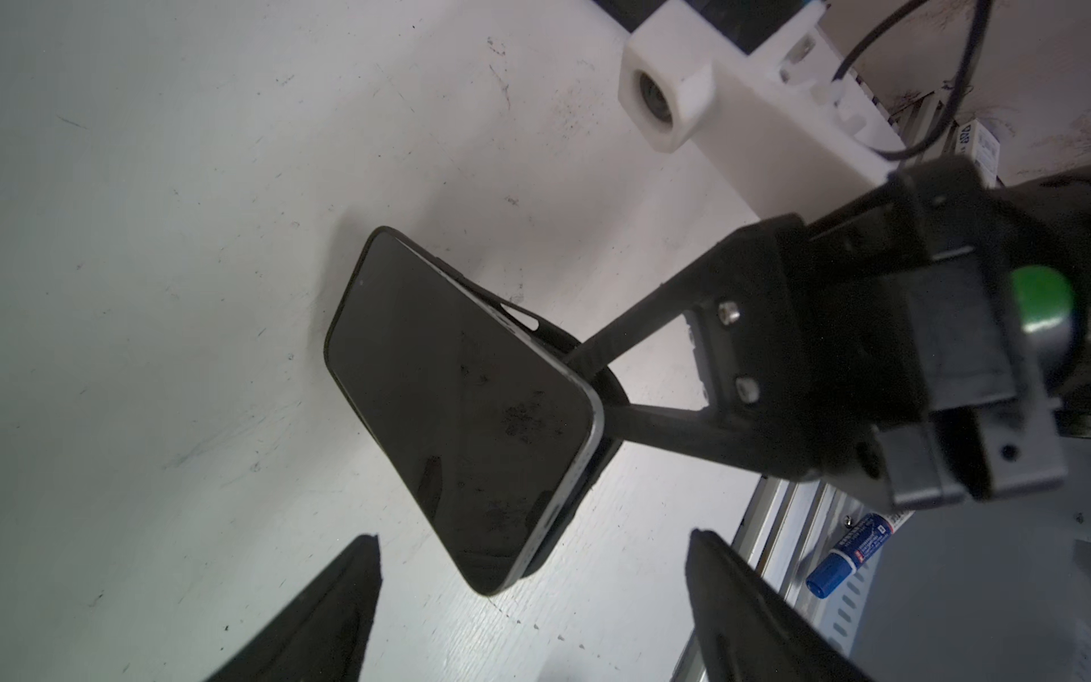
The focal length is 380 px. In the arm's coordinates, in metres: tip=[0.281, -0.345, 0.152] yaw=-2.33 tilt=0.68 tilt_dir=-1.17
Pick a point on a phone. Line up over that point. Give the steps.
Phone: pixel (483, 420)
Going straight down, the gripper lands at: (516, 523)
Gap right in the image ≈ -0.009 m
Gap up in the image ≈ 0.029 m
Image right, in the arm's axes = (cos(yaw), sin(yaw)) = (cos(-2.33), sin(-2.33)) = (-0.688, -0.725)
Image up, in the arm's axes = (-sin(yaw), cos(yaw)) = (0.725, -0.688)
Move = gap right × image right + gap up × image up = -0.009 × (-0.688, -0.725) + 0.029 × (0.725, -0.688) = (0.027, -0.013) m
Target = tip + move = (0.281, -0.345) + (0.027, -0.013) = (0.308, -0.358) m
Length of the move = √(0.027² + (-0.013)²) = 0.030 m
Lined up already (within 0.02 m)? 0.030 ≥ 0.02, so no
